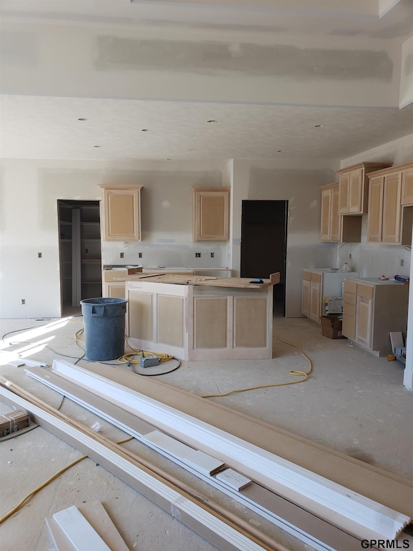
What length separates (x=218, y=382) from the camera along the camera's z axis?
13.1 ft

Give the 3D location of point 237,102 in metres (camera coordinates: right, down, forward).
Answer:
(0.31, -1.74, 3.94)

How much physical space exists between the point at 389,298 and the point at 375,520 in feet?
11.5

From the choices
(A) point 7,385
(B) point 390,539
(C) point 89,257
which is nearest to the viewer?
(B) point 390,539

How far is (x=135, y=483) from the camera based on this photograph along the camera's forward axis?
2293 millimetres

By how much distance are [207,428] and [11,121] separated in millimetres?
4212

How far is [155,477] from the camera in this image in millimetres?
2283

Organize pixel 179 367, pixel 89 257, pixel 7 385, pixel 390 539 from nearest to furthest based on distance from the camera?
pixel 390 539 < pixel 7 385 < pixel 179 367 < pixel 89 257

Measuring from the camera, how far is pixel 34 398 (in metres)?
3.39

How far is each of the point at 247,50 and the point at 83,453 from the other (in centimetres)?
383

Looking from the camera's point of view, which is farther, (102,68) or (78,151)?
(78,151)

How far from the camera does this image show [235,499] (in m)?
2.18

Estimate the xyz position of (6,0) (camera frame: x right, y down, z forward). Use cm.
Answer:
(-171, -235, 335)

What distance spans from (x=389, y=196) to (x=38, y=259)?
583cm

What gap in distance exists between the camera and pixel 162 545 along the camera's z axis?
1.90 metres

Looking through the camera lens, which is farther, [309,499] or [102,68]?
[102,68]

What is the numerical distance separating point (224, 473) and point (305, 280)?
5176 millimetres

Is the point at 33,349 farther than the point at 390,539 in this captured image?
Yes

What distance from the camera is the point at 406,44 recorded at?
3893mm

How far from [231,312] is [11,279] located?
14.9ft

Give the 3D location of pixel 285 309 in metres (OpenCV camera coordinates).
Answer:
(1.48, 0.64, 7.32)

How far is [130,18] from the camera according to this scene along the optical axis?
11.7 ft

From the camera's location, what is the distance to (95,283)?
8523mm
